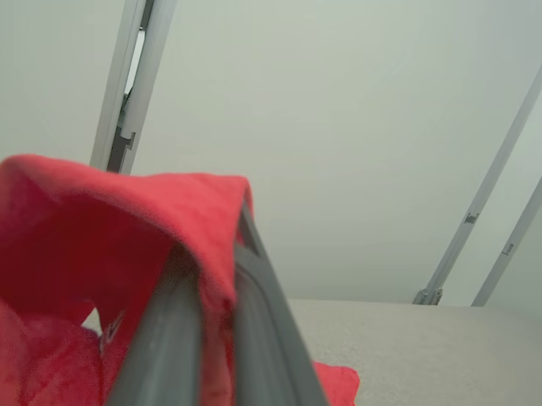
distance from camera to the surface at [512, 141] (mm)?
Around 1179 millimeters.
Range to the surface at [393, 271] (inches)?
It's 47.1 inches away.
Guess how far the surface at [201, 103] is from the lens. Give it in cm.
The depth is 66.1 centimeters.
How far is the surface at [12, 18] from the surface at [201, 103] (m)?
I'd say 0.328 meters.
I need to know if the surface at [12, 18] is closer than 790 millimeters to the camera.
yes
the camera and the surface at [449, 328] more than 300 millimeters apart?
yes
